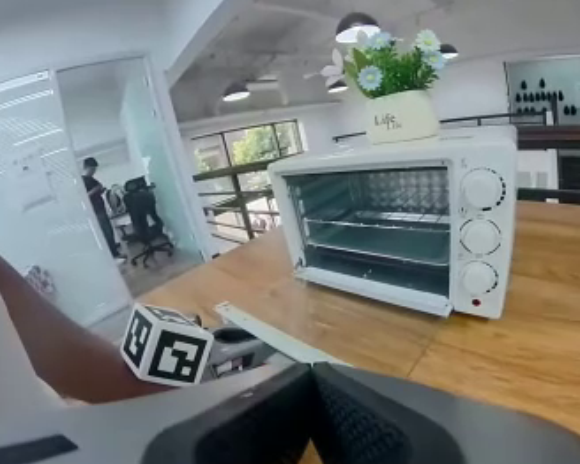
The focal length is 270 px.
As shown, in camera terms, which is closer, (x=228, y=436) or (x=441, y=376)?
(x=228, y=436)

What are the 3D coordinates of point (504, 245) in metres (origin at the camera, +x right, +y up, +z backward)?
(0.273, -0.017, -0.278)

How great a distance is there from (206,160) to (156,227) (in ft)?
5.762

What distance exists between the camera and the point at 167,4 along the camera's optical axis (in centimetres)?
213.8

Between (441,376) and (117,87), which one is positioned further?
(117,87)

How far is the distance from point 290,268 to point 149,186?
3262 mm

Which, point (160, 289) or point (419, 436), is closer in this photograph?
point (419, 436)

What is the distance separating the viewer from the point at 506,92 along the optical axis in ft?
13.278

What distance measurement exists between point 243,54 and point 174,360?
18.670 ft

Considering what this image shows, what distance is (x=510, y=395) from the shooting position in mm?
229

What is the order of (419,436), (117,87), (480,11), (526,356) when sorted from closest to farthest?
(419,436)
(526,356)
(117,87)
(480,11)

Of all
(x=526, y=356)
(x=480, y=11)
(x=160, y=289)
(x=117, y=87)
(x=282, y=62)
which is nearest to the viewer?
(x=526, y=356)

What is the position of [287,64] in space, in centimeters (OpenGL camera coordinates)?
(-11.6, 365.9, -530.5)

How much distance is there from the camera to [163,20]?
2288 mm

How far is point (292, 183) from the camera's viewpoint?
545 mm

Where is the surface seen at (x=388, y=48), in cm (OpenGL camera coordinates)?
(14.7, 28.6, -34.8)

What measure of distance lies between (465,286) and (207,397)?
37.5 centimetres

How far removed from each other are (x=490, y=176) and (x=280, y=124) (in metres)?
5.835

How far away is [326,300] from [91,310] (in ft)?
9.395

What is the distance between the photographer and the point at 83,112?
2358 mm

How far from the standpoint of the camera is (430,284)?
391mm

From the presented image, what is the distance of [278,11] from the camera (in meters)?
3.604

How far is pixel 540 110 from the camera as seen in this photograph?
3.770 metres
